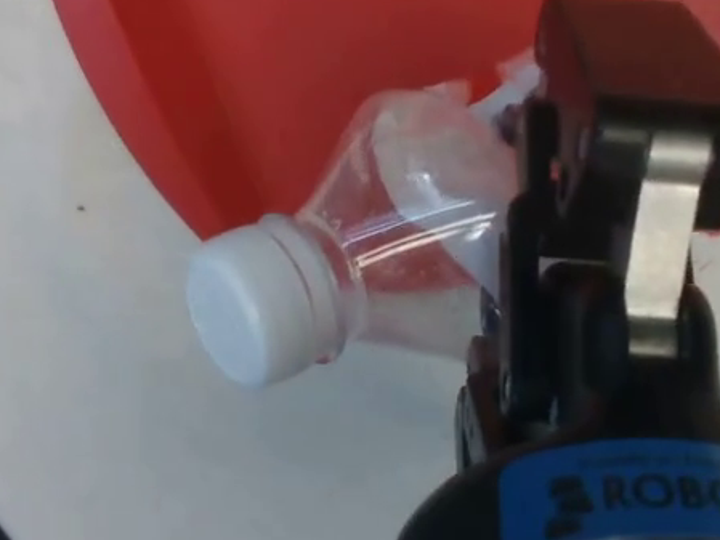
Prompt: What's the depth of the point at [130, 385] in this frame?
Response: 49.8 cm

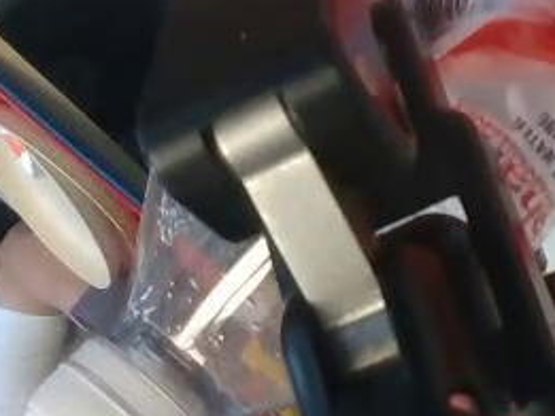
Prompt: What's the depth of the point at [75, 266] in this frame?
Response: 142.1 cm

